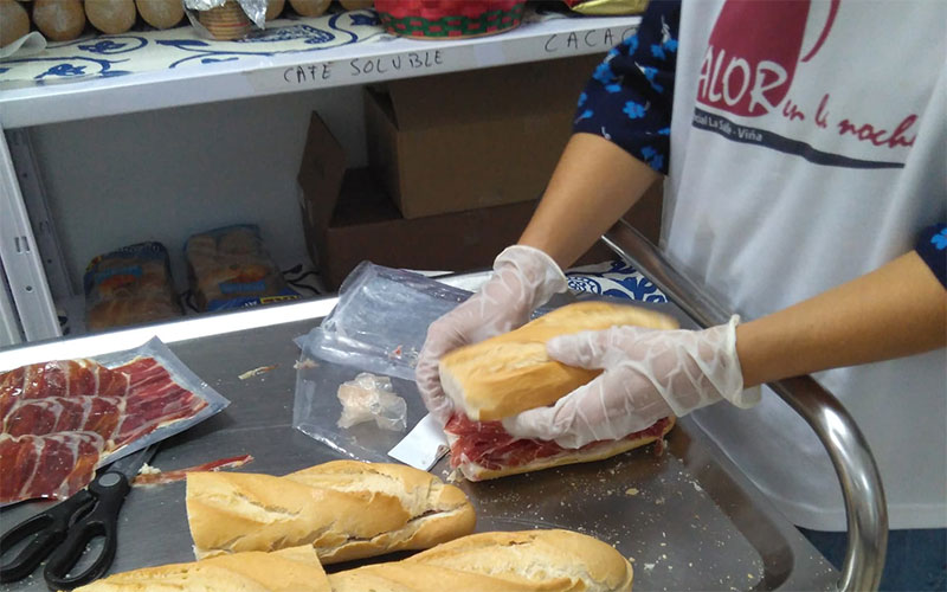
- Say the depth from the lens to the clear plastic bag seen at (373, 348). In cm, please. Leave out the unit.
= 99.4
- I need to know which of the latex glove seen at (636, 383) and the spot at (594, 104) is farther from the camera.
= spot at (594, 104)
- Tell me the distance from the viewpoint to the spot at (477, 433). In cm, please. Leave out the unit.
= 84.8
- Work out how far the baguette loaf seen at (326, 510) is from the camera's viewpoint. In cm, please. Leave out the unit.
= 77.9
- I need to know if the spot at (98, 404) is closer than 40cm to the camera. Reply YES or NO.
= NO
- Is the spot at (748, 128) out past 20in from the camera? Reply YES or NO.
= YES
